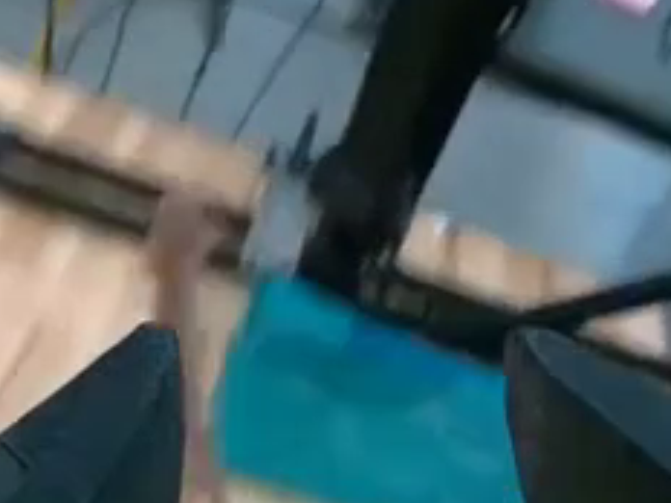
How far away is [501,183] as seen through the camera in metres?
2.503

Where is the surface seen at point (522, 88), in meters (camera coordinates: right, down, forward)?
(0.205, -0.182, 1.045)

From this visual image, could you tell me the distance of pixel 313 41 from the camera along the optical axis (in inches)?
106.87

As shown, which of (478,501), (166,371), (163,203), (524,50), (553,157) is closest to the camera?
(166,371)

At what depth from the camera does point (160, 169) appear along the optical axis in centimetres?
92.3

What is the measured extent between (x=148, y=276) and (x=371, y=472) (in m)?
0.257

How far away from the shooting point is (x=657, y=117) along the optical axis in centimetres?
102.9

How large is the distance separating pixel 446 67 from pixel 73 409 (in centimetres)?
61.5

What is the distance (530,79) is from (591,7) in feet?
0.627

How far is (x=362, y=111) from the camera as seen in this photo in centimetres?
72.2

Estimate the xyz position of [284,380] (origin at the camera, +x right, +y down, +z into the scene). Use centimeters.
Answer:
(-4.2, 10.4, 76.7)

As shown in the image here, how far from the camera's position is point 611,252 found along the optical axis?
2443mm

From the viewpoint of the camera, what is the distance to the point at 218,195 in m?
0.917

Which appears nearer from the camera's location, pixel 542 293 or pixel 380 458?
pixel 380 458

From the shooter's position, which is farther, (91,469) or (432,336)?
(432,336)

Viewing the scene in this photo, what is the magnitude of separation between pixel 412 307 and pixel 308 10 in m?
2.119

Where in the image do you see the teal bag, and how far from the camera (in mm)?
[391, 417], 785 mm

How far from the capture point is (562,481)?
3.65 inches
